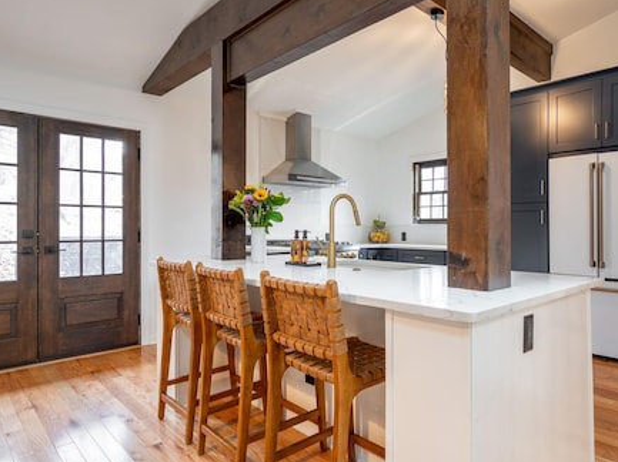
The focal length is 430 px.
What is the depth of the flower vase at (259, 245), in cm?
281.2
